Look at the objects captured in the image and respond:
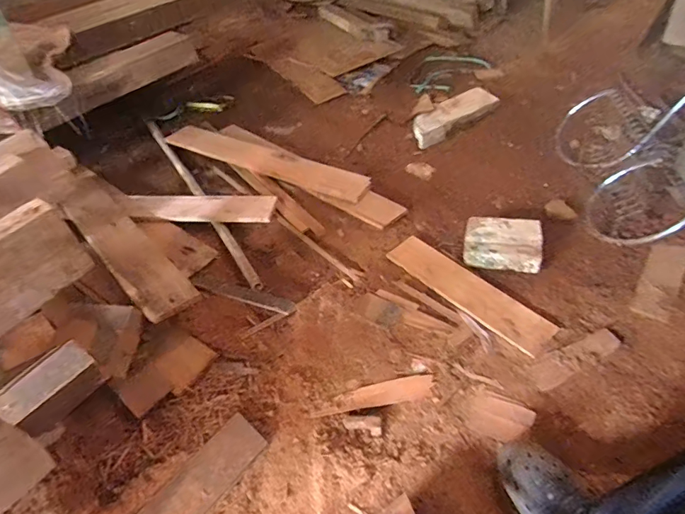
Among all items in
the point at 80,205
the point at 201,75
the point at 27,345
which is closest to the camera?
the point at 27,345

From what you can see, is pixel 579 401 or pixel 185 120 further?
pixel 185 120

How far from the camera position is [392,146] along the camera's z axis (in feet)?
4.65

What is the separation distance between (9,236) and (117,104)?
3.615 ft

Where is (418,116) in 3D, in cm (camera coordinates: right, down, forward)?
(26.0, -48.0, 148.1)

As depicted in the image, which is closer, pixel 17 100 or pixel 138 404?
pixel 138 404

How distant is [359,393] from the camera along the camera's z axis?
86.7cm

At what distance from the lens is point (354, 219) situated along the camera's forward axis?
119.4 centimetres

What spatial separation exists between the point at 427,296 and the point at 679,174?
90.2cm

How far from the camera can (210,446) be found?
2.573 feet

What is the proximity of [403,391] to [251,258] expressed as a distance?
0.52m

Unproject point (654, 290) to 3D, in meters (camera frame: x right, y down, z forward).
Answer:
(0.712, 0.077, 0.989)

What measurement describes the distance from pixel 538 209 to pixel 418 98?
662 mm

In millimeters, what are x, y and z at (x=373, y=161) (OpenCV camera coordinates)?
(103, -319, 1452)

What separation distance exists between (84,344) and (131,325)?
0.295 ft

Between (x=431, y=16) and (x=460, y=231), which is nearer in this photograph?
(x=460, y=231)

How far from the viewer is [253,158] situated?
1.39 meters

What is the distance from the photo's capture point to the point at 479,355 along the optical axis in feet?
2.97

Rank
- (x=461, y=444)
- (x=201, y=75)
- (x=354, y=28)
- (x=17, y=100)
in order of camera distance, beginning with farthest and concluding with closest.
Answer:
(x=354, y=28) → (x=201, y=75) → (x=17, y=100) → (x=461, y=444)

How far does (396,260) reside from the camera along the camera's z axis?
108.9 centimetres

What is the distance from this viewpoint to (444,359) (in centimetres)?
90.2

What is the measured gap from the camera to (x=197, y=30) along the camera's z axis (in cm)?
164.1

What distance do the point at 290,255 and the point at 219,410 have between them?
43.8 centimetres
